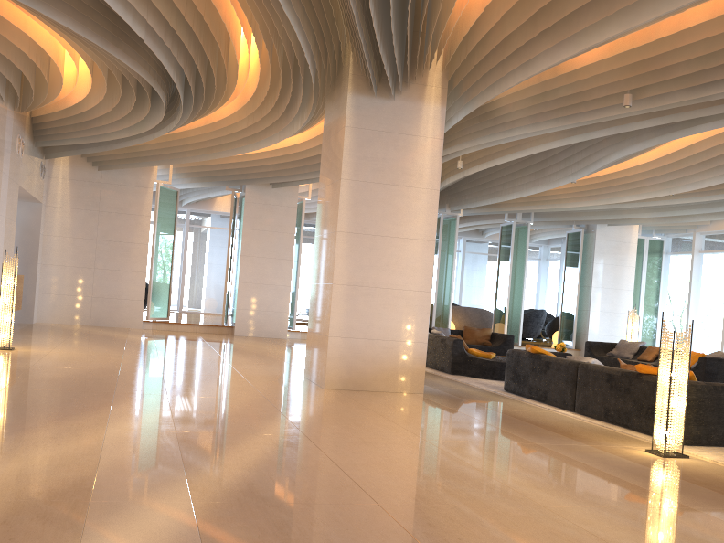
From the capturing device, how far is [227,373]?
10.4m

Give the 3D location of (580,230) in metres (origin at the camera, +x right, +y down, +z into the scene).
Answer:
(5.81, -1.07, 21.63)

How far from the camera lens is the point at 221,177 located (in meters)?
19.0

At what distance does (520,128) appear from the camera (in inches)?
438

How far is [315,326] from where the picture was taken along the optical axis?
1030 centimetres

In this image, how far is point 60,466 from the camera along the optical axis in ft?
15.2

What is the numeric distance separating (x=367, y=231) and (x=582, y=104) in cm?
307

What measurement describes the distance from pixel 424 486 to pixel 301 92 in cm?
695

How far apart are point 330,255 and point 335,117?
176cm

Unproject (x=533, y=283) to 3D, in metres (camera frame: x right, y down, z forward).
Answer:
(6.18, 0.45, 29.31)

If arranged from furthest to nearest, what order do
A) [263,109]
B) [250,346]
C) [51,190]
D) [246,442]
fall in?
1. [51,190]
2. [250,346]
3. [263,109]
4. [246,442]

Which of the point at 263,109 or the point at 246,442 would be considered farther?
the point at 263,109

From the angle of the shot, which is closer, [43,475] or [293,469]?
[43,475]

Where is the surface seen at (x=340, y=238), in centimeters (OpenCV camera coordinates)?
(-26, -39, 964)

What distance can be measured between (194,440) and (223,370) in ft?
16.5

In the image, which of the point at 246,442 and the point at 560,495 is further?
the point at 246,442

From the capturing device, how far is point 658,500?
5027mm

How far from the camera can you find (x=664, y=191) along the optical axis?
1556 centimetres

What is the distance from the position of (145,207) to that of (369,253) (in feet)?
33.7

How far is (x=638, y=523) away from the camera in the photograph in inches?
174

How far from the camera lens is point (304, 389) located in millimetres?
9330

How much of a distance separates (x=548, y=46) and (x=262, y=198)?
12.1 metres

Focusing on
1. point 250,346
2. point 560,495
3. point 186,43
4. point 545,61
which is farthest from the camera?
point 250,346
